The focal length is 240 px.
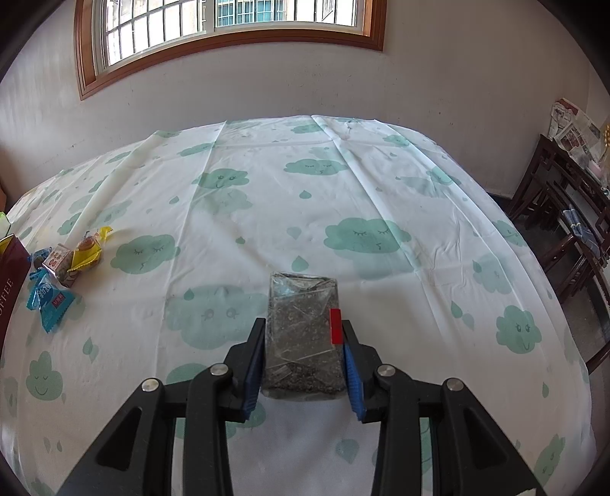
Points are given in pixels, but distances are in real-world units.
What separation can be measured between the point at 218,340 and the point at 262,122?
40.9 centimetres

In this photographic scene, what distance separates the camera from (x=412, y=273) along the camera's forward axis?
0.521 feet

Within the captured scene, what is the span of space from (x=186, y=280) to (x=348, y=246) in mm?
121

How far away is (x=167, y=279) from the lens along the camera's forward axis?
15.1 cm

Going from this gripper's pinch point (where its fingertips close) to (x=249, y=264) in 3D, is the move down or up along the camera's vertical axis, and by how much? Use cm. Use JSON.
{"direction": "up", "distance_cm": 3.6}

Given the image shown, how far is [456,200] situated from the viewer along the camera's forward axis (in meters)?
0.231

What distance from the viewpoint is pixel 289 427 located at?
9.5 cm

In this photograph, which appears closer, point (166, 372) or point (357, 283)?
point (166, 372)

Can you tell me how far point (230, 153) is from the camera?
0.284 metres

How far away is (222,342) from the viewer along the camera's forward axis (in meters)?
0.124

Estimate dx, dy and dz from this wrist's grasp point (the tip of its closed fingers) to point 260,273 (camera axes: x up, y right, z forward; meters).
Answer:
(0.030, -0.028, 0.028)

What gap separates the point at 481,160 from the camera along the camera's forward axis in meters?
1.095

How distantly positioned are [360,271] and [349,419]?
0.097m

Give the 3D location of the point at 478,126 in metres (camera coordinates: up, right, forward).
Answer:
(0.835, 1.088, 0.929)

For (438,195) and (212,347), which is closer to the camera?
(212,347)

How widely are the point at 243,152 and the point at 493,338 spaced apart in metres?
0.340

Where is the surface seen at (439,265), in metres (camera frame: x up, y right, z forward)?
(-0.001, 0.112, 0.165)

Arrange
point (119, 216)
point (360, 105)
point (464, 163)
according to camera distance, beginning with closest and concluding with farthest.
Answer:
1. point (119, 216)
2. point (360, 105)
3. point (464, 163)

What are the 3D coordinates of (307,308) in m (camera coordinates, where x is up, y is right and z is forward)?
(-0.021, 0.004, 0.109)

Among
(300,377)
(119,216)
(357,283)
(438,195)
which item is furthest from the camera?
(438,195)

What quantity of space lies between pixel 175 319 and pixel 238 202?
122 mm

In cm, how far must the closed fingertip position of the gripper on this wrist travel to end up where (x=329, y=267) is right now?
5.0

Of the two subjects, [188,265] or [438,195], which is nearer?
[188,265]

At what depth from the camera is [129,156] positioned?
0.288m

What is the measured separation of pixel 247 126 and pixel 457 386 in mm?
457

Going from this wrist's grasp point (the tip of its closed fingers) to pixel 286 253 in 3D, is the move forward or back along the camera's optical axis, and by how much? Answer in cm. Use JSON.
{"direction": "forward", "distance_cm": 4.0}

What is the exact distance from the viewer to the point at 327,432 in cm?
9.4
